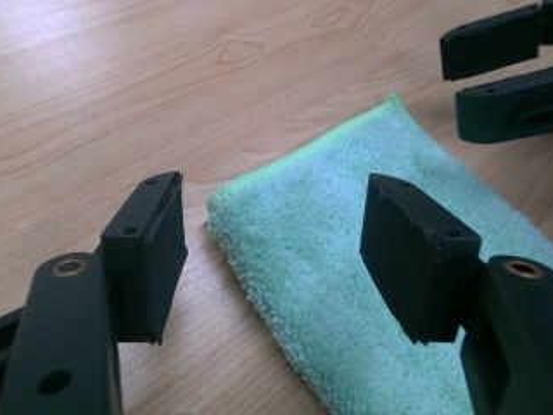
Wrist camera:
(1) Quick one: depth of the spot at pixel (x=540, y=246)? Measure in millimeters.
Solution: approx. 168 mm
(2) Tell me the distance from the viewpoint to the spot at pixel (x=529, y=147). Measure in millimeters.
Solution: approx. 216 mm
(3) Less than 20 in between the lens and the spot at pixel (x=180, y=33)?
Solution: yes
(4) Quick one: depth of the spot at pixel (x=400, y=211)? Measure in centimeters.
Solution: approx. 8.3 cm
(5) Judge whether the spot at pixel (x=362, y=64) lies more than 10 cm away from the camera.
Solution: yes
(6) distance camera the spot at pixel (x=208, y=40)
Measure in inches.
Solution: approx. 7.8 in
